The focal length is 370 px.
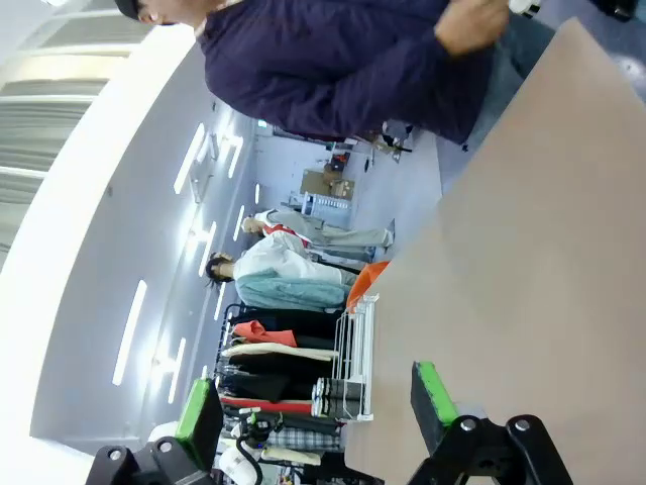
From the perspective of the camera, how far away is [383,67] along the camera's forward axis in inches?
23.92
